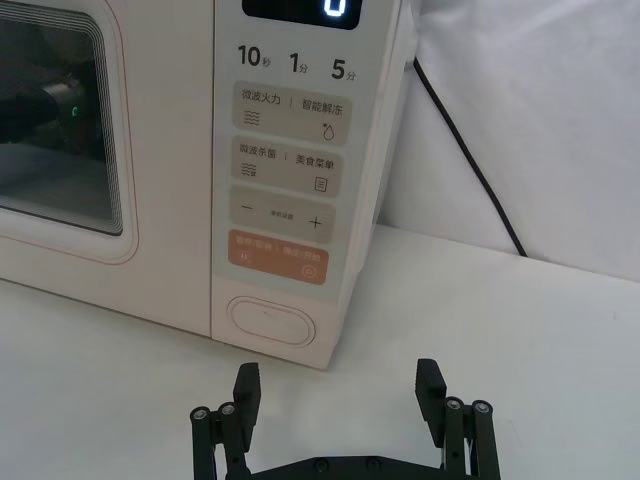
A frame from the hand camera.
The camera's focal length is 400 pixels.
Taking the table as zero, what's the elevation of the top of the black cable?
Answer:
Around 19.2 cm
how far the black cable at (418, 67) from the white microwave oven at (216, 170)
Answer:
Around 31.3 cm
